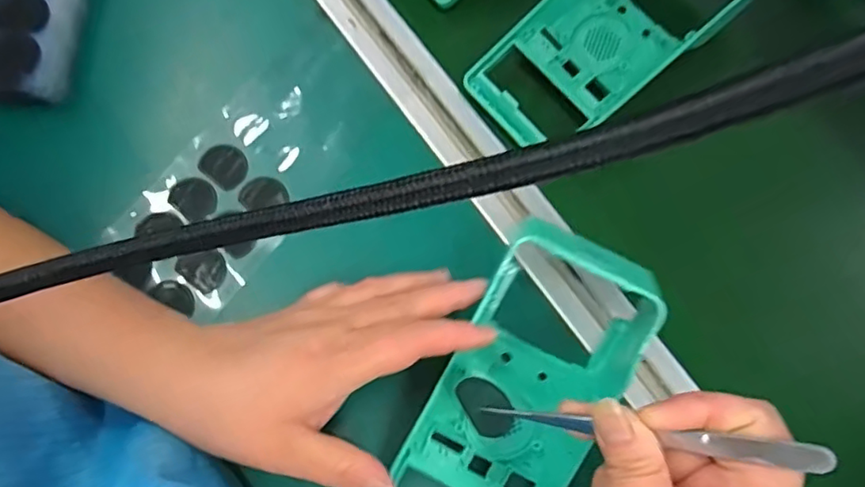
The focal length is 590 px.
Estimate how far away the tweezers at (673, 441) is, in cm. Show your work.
Opposite edges: (482, 407), (837, 463)
True size across the view ~ 14.2 cm
Size in pixels = sqrt((837 - 482)**2 + (463 - 407)**2) = 359 px
Depth = focal length * true size / size in pixels = 590 * 14.2 / 359 = 23.3 cm
